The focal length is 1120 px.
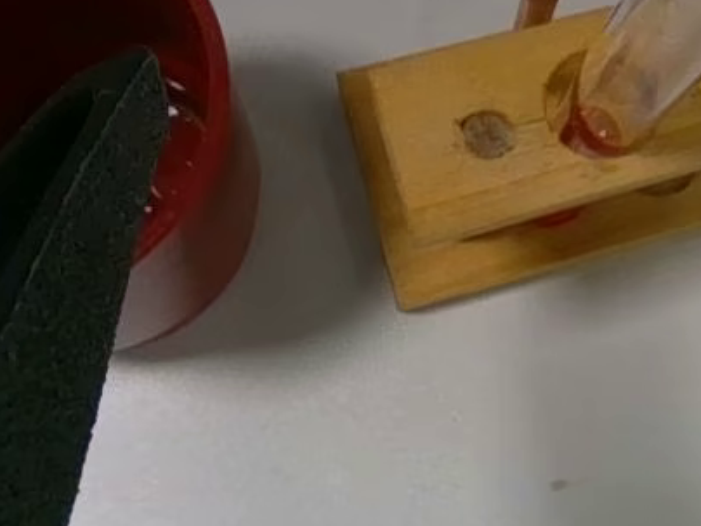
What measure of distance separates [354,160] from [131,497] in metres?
0.098

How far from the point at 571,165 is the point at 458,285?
0.262ft

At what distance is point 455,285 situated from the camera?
27.9 centimetres

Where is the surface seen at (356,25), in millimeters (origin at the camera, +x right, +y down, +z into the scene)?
(2, -65, 304)

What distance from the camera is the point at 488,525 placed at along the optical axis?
10.91 inches

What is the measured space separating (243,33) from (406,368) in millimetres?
100

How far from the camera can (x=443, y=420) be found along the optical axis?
0.283 meters

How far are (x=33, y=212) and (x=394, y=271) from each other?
183 mm

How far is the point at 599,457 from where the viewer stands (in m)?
0.278

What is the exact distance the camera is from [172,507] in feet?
0.928

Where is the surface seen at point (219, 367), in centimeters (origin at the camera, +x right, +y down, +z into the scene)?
(-3.1, 2.5, 28.9)

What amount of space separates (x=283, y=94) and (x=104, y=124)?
195 mm

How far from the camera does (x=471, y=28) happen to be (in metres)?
0.302

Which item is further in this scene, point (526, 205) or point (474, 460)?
point (474, 460)

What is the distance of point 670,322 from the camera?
284mm

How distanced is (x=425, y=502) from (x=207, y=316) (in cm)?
7.1

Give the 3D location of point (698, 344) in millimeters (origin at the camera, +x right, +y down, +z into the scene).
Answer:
(89, 21, 282)

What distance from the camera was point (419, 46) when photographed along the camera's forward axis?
30.1cm

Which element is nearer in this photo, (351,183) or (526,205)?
(526,205)

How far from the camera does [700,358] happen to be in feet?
0.923
